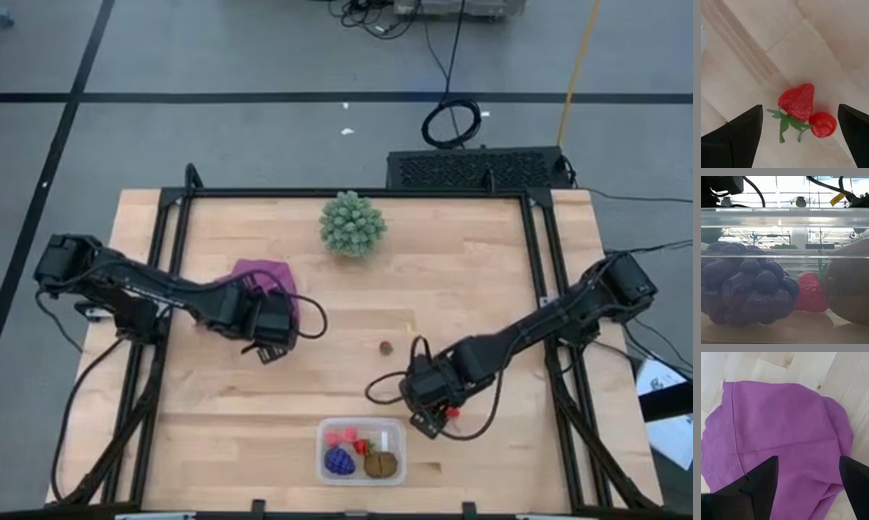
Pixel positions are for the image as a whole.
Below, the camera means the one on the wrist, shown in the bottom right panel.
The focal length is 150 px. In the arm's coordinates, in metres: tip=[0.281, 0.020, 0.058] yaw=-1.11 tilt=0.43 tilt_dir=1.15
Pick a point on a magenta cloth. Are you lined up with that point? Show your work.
Magenta cloth: at (781, 432)
Where the gripper would land: (819, 454)
Gap right in the image ≈ -0.039 m
Gap up in the image ≈ 0.024 m
Image right, in the arm's axes = (cos(yaw), sin(yaw)) = (cos(-1.11), sin(-1.11)) = (0.445, -0.896)
Image up, in the arm's axes = (-sin(yaw), cos(yaw)) = (0.896, 0.445)
Move = gap right × image right + gap up × image up = -0.039 × (0.445, -0.896) + 0.024 × (0.896, 0.445) = (0.004, 0.046) m
Goal = tip + move = (0.281, 0.020) + (0.004, 0.046) = (0.285, 0.066) m
Length of the move = √(0.004² + 0.046²) = 0.046 m
Lined up (within 0.02 m)? 0.046 ≥ 0.02, so no
